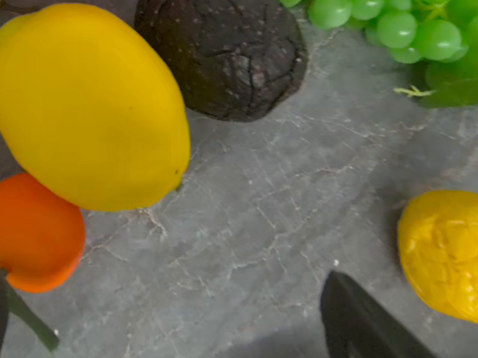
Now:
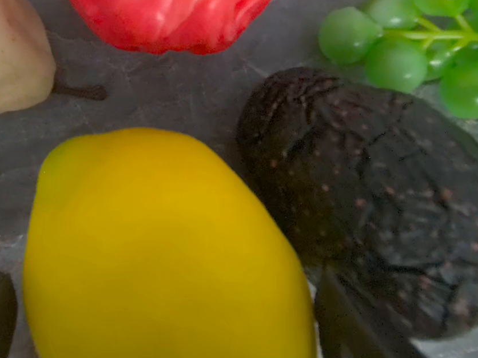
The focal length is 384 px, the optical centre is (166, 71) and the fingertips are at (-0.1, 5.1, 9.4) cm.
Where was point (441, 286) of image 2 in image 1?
[243, 57]
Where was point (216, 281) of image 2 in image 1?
[108, 58]
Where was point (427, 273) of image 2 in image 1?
[234, 51]
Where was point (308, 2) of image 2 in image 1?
out of view
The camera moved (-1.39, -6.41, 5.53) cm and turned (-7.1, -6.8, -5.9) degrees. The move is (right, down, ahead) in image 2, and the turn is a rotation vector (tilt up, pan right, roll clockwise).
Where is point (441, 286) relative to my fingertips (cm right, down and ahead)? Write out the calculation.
Match in image 1: (243, 57)
Lens distortion: small
Without the rotation = (243, 57) rotated by (7.1, 6.8, 5.9) degrees = (297, 19)
Disparity in y = 19 - 286 = -267 px
Pixels from centre = 19 - 71 = -52 px
Depth = (focal length × move down - pixels from centre × move ahead) / disparity = (384 × (-6.41) - (-52) × 5.53) / (-267) = (-2461.44 - (-287.56)) / (-267) = -2173.88 / (-267) = 8.1 cm
Right of the camera ≈ 5.8 cm
Down from the camera ≈ 4.3 cm
Offset = (right, down, depth) - fingertips = (5.8, 4.3, 8.1) - (-0.1, 5.1, 9.4) = (5.9, -0.8, -1.3) cm
Between the fingers? no
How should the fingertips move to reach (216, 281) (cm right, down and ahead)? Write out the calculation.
Match in image 1: (108, 58)
Lens distortion: small
Without the rotation = (108, 58) rotated by (7.1, 6.8, 5.9) degrees = (158, 7)
Disparity in y = 7 - 281 = -274 px
Pixels from centre = 7 - 71 = -64 px
Depth = (focal length × move down - pixels from centre × move ahead) / disparity = (384 × (-6.41) - (-64) × 5.53) / (-274) = (-2461.44 - (-353.92)) / (-274) = -2107.52 / (-274) = 7.7 cm
Right of the camera ≈ 1.0 cm
Down from the camera ≈ 3.9 cm
Offset = (right, down, depth) - fingertips = (1.0, 3.9, 7.7) - (-0.1, 5.1, 9.4) = (1.1, -1.2, -1.7) cm
Between the fingers? maybe
